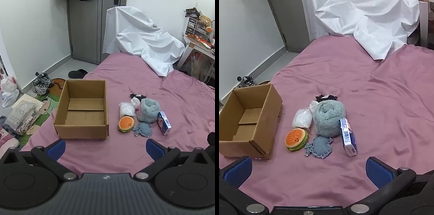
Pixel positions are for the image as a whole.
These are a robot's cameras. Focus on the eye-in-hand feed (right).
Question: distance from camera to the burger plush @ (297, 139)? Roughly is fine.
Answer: 42 cm

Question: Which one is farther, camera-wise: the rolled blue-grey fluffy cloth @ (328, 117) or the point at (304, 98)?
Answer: the point at (304, 98)

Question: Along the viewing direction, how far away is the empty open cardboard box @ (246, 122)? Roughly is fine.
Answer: 52 cm

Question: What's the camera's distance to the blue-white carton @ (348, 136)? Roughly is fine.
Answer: 36 cm

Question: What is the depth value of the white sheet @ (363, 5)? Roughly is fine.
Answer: 81 cm

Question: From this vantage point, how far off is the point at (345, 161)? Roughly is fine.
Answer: 37 cm

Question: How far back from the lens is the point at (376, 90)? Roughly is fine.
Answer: 51 cm

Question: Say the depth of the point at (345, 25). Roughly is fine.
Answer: 80 cm

